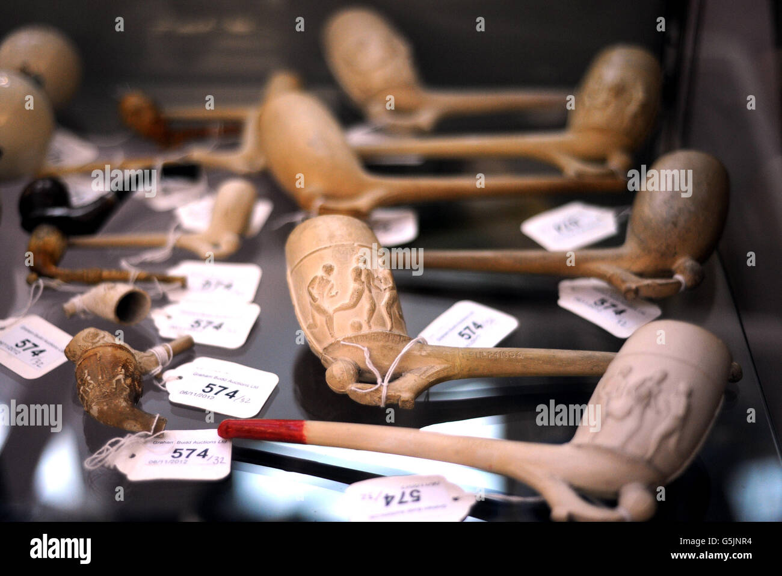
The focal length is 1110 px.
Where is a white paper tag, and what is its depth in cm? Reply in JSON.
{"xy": [407, 499], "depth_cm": 39.4}
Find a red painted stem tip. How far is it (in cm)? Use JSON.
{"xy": [263, 430], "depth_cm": 40.7}
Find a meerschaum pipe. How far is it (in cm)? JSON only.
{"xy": [601, 449], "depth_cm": 38.0}
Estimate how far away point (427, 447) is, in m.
0.397
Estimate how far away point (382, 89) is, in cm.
60.7
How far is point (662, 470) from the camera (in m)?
0.378
